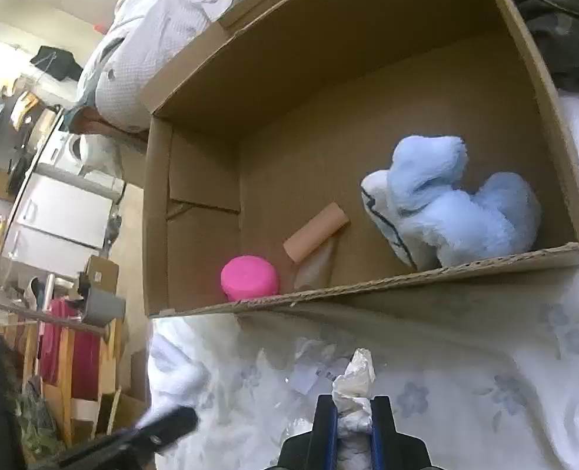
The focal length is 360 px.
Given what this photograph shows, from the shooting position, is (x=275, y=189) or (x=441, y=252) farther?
(x=275, y=189)

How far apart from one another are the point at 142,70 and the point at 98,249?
7.798 feet

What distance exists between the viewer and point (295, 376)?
253 mm

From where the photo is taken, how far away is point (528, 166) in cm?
17.9

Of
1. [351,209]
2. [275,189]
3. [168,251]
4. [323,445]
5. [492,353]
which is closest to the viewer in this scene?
[323,445]

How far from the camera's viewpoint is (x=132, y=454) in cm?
14.9

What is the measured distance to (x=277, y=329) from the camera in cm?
28.1

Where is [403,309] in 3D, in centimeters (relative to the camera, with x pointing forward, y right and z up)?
(20.8, 6.9, -4.5)

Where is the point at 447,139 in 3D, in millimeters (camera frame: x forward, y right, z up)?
(161, 74, 50)

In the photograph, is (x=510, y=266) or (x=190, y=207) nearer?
(x=510, y=266)

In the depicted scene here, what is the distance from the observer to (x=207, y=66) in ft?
0.836

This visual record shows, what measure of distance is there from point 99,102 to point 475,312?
2.161ft

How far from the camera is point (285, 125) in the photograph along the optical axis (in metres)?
0.332

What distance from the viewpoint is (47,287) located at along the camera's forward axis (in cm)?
208.7

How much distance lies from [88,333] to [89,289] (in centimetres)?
39.1

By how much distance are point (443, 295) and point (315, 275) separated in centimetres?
9.7

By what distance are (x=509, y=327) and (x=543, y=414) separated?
0.166ft

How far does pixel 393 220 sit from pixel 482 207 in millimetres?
46

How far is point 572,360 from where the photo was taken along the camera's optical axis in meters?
0.128

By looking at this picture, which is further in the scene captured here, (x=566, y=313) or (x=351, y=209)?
(x=351, y=209)

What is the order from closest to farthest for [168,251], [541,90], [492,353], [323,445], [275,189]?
[323,445] → [541,90] → [492,353] → [168,251] → [275,189]

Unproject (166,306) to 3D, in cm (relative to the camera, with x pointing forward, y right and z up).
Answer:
(27.5, -10.0, -5.3)

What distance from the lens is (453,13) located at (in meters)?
0.194
